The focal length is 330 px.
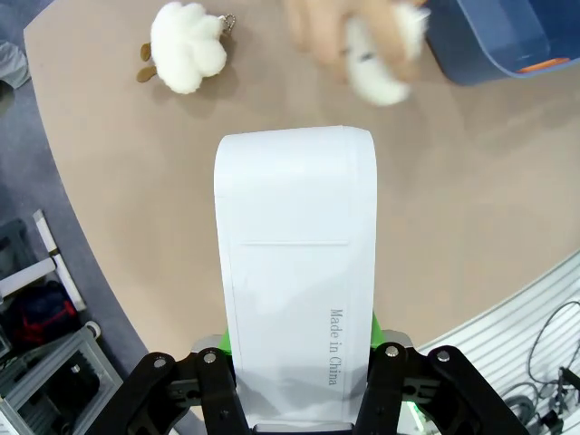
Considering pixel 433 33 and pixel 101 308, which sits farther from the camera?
pixel 101 308

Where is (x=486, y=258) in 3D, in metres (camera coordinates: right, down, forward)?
(0.227, 0.042, 0.332)

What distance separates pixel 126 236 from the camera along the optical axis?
326mm

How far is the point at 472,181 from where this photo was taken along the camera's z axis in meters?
0.318

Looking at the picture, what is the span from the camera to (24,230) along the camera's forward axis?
1.216 meters

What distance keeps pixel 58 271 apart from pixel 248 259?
1.533m

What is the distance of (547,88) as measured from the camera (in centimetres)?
29.6

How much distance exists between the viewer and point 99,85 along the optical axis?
298 millimetres

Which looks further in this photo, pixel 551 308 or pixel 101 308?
pixel 101 308

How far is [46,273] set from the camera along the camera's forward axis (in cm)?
112.3

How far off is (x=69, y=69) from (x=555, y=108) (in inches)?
23.52

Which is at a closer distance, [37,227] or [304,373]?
[304,373]

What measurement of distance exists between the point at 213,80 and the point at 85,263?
1.286m

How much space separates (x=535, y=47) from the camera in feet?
0.928

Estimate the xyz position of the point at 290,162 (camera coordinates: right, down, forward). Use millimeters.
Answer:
(0, -17, 90)

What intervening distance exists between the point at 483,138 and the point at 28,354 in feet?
5.947

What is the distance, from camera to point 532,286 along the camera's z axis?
459 millimetres
